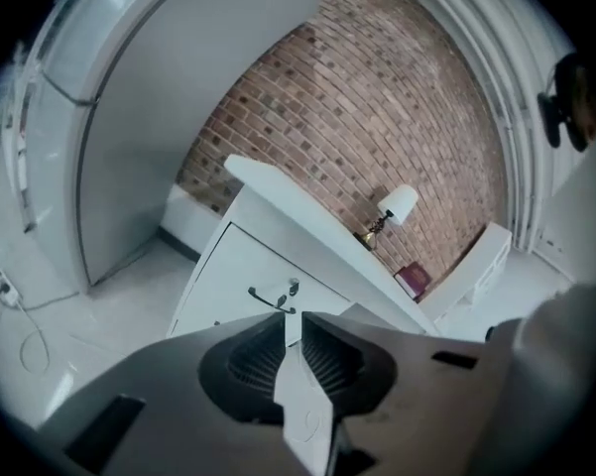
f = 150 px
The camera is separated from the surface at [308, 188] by 28 in.
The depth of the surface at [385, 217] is 28 in.
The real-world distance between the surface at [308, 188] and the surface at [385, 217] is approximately 16 in.
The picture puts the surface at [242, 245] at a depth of 9 in.
